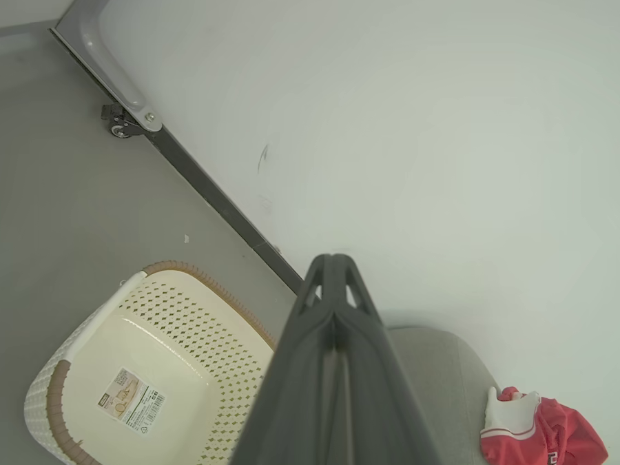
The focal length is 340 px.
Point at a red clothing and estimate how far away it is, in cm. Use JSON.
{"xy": [541, 440], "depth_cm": 53.0}
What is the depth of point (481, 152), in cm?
55.6
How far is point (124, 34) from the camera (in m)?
0.523
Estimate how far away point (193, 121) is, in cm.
59.7
